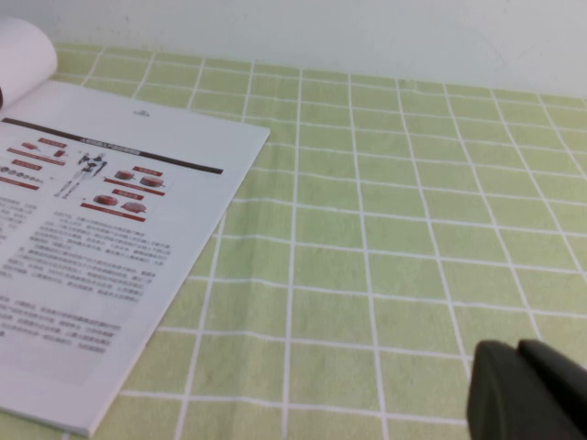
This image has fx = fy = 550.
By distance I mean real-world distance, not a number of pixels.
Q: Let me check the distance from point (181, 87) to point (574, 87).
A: 0.406m
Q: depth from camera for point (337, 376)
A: 0.287m
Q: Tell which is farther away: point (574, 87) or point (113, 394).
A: Point (574, 87)
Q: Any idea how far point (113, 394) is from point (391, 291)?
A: 0.169m
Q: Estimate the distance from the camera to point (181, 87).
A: 0.511m
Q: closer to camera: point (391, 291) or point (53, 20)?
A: Point (391, 291)
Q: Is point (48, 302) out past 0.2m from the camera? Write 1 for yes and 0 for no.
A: 1
